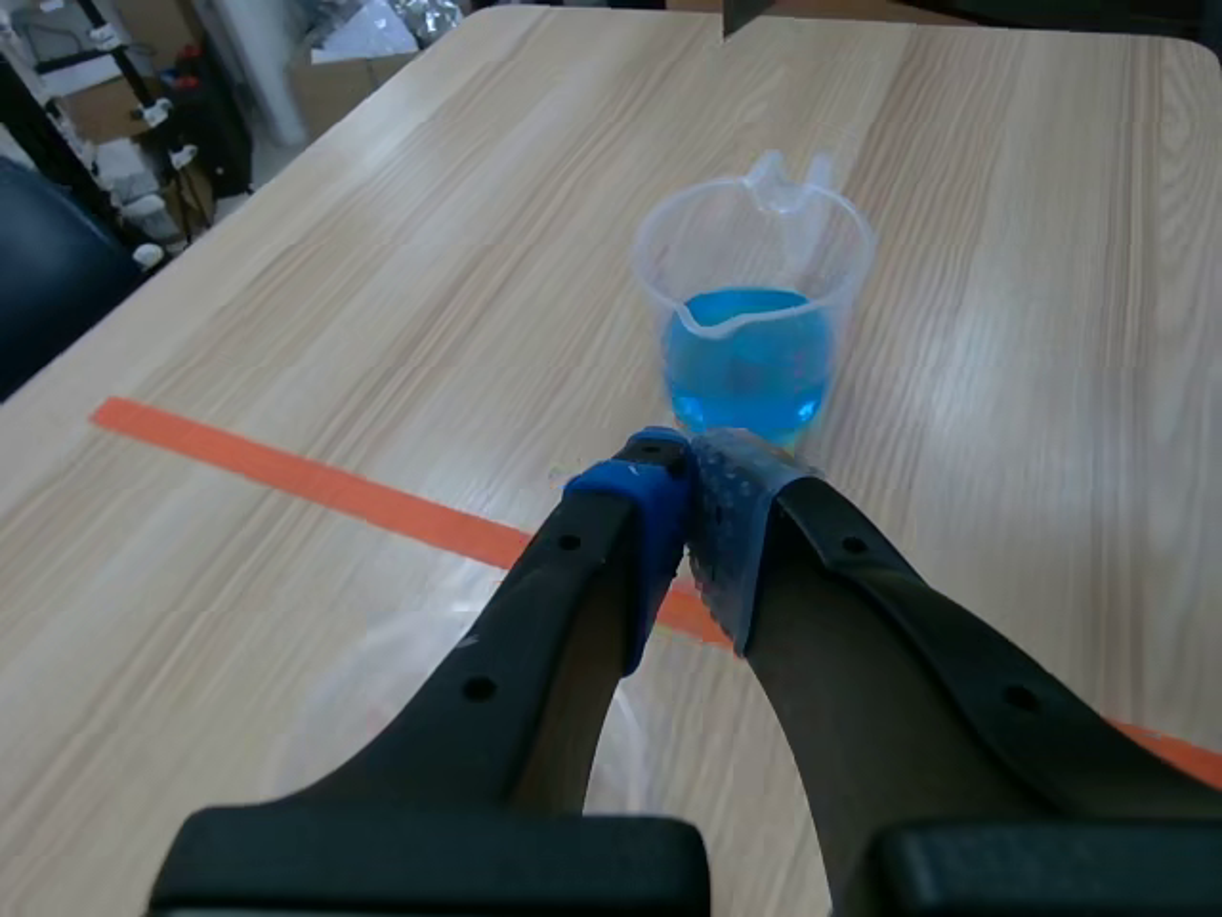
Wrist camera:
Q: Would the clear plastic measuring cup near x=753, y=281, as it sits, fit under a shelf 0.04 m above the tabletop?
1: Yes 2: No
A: 2
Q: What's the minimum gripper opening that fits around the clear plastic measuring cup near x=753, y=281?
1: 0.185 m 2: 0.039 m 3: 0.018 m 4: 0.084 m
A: 4
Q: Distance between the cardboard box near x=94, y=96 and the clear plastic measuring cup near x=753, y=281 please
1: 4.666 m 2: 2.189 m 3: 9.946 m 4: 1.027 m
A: 2
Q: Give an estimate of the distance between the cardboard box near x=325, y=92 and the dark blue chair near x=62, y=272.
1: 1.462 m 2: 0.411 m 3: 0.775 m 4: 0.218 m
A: 1
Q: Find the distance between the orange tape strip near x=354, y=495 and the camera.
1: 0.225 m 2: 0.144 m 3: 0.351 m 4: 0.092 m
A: 3
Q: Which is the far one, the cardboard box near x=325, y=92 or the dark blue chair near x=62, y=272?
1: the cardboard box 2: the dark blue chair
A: 1
